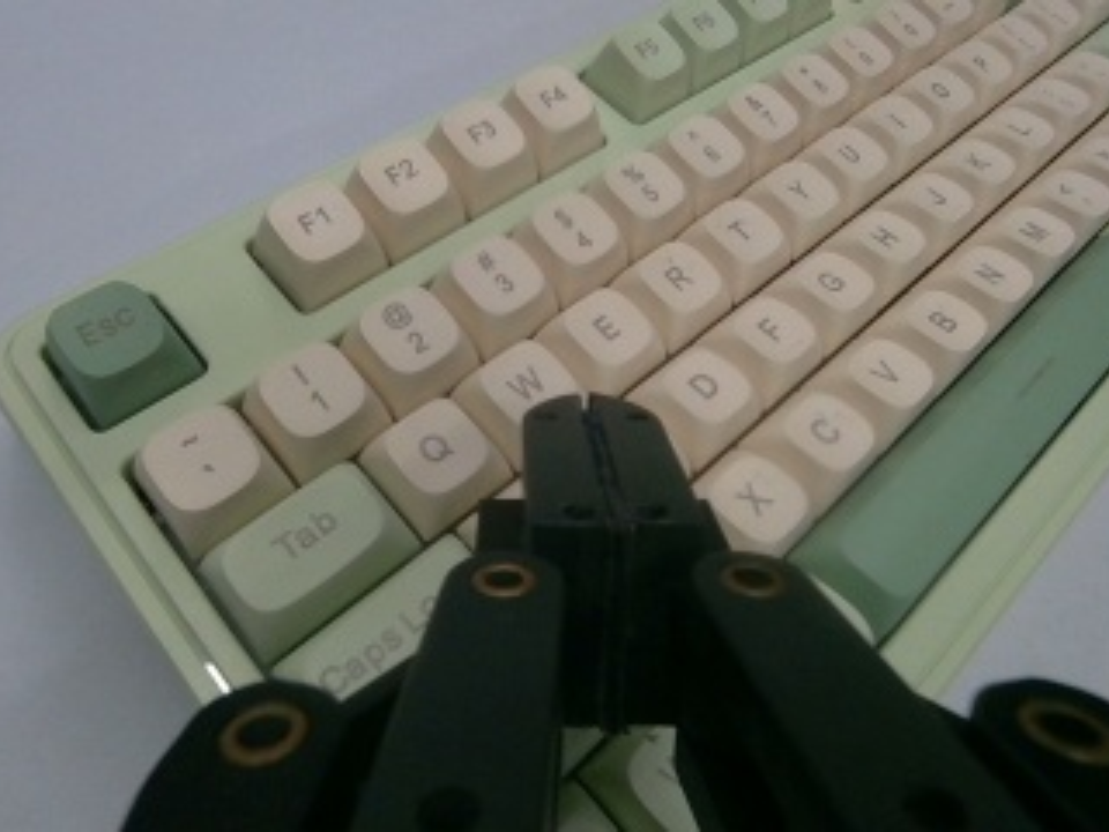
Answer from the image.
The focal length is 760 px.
Q1. Sorting the green space bar and the green Esc key at x=119, y=355 by pixel x in descending order, which comes first, the green Esc key at x=119, y=355 or the green space bar?
A: the green space bar
B: the green Esc key
A1. A

Q2. Starting a slow upward pan at the bottom of the picture, which would a viewer see before the other: the green Esc key at x=119, y=355 or the green space bar?
A: the green space bar
B: the green Esc key
A2. A

Q3. For a vector drawn from the green space bar to the green Esc key at x=119, y=355 in image coordinates, does its horizontal component point left or right?
A: left
B: right
A3. A

Q4. Is the keyboard at x=840, y=227 closest to the right or left edge of the photo?
A: right
B: left
A4. A

Q5. If the keyboard at x=840, y=227 were dragged vertically to the bottom of the photo, would the bottom-left quarter contain it?
A: no
B: yes
A5. A

